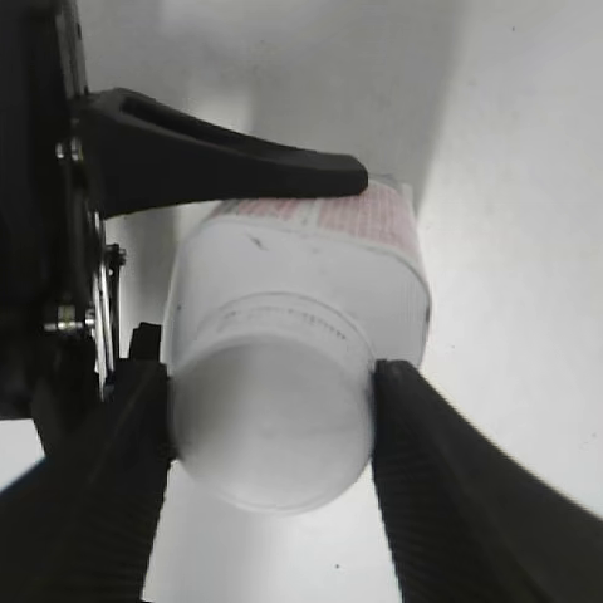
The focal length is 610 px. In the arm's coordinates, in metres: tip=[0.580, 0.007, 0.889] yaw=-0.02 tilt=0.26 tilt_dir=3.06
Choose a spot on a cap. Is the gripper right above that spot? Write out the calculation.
Cap: at (269, 434)
Spot straight below the gripper: (273, 407)
Gap right in the picture ≈ 0.002 m
Gap up in the picture ≈ 0.005 m, after correcting for the viewing angle (in raw pixels, the point is below the landing spot)
Picture right, in the arm's axes = (cos(yaw), sin(yaw)) = (cos(-0.02), sin(-0.02)) = (1.000, -0.020)
Picture up, in the arm's axes = (-sin(yaw), cos(yaw)) = (0.020, 1.000)
Move = gap right * picture right + gap up * picture up = 0.002 * (1.000, -0.020) + 0.005 * (0.020, 1.000) = (0.002, 0.005) m
Target = tip + move = (0.580, 0.007) + (0.002, 0.005) = (0.582, 0.012) m
Distance to move = sqrt(0.002^2 + 0.005^2) = 0.005 m
Lined up (within 0.02 m)? 0.005 < 0.02, so yes
